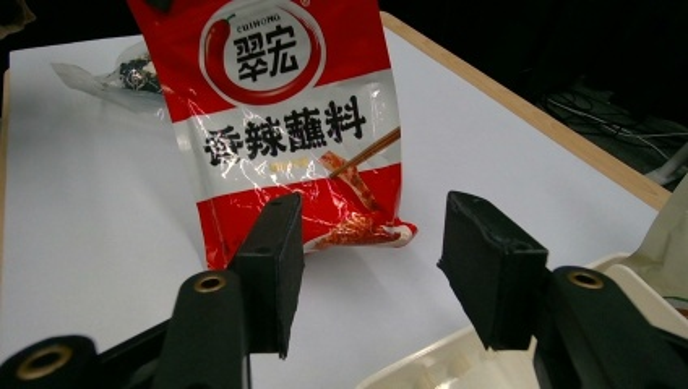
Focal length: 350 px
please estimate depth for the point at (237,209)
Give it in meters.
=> approximately 0.229 m
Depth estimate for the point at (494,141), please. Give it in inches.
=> approximately 15.2 in
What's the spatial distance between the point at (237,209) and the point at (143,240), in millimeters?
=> approximately 95 mm
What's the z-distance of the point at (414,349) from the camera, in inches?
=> approximately 8.9 in
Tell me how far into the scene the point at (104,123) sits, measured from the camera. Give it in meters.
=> approximately 0.356 m
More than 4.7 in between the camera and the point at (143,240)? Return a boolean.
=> true
